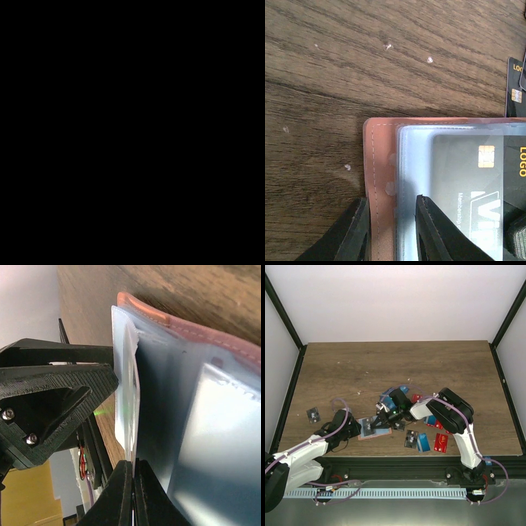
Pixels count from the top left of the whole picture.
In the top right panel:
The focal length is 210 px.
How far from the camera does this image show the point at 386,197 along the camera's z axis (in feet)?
0.329

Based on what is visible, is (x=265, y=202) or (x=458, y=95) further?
(x=458, y=95)

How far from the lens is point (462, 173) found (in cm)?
10.7

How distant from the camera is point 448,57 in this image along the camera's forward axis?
0.125m

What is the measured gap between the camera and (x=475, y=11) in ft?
0.453

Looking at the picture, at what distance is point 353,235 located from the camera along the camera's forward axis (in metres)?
0.064

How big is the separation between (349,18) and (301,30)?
2.3 centimetres

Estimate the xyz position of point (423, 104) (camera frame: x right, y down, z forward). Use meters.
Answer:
(0.015, -0.014, 0.116)

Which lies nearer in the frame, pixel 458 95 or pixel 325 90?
pixel 325 90

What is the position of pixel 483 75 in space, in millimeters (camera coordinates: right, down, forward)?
(57, -36, 138)

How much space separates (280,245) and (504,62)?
0.545ft

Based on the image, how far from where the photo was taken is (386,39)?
108 millimetres

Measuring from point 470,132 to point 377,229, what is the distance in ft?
0.217

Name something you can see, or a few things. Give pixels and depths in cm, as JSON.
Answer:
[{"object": "black credit card", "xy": [476, 179], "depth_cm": 10.9}]

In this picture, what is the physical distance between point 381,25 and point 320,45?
0.109ft

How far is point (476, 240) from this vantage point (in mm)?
109

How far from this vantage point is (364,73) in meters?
0.102

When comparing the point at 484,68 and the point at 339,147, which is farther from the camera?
the point at 484,68
